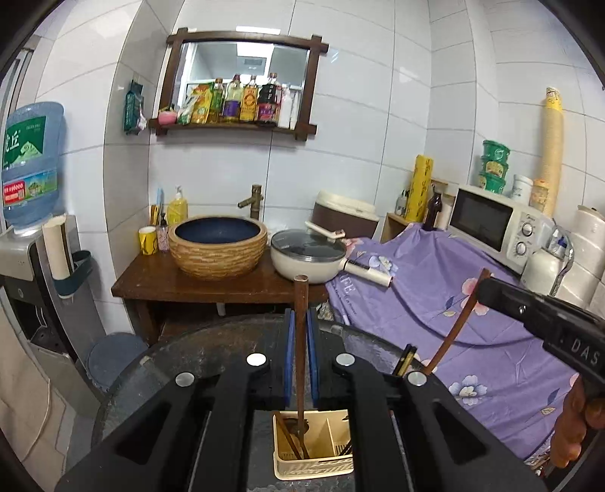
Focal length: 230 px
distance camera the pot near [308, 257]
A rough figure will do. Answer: 78 cm, roughly.
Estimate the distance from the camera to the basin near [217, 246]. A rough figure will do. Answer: Depth: 70 cm.
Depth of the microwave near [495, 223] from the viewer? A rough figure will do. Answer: I'd say 68 cm.
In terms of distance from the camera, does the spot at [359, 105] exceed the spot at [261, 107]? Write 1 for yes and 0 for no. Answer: 1
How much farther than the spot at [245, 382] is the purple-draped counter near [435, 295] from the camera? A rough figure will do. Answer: 72 cm farther.
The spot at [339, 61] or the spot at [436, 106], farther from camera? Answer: The spot at [436, 106] is the more distant one.
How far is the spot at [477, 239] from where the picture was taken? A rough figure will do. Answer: 78 cm or so.
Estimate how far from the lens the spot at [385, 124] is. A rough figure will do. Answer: 107 cm, roughly.
